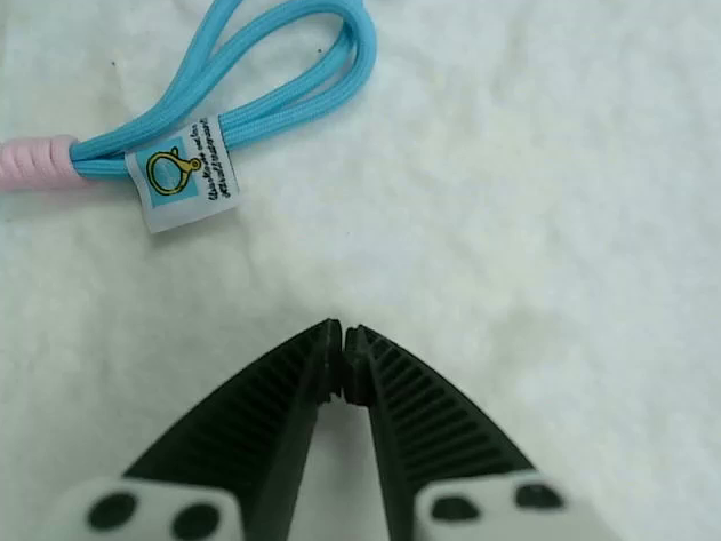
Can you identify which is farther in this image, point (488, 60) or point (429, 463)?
point (488, 60)

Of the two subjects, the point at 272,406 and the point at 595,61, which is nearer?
the point at 272,406

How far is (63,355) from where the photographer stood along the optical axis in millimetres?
161

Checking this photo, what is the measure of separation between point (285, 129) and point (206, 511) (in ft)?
0.355

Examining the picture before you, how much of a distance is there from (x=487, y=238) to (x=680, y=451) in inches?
2.91

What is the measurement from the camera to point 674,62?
140mm

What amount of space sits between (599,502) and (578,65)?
11.8 centimetres

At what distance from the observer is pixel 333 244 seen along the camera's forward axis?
15.2 cm

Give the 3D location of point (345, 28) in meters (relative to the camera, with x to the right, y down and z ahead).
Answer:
(-0.004, -0.072, 0.154)

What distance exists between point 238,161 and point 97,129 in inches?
1.90

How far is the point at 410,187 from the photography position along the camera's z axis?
15.0cm

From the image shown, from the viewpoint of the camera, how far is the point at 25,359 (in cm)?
16.3

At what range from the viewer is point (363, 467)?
14.3 cm

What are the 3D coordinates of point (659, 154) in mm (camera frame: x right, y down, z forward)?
(82, -32, 140)

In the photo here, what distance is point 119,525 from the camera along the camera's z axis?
7.3 cm

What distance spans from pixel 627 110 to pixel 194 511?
143 mm

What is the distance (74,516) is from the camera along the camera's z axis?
7.3 cm

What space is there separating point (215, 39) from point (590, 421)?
0.154 meters

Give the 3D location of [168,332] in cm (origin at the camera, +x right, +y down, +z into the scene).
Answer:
(-5.8, 1.9, 15.7)

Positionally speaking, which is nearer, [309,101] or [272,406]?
[272,406]

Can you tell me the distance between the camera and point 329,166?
15.3cm
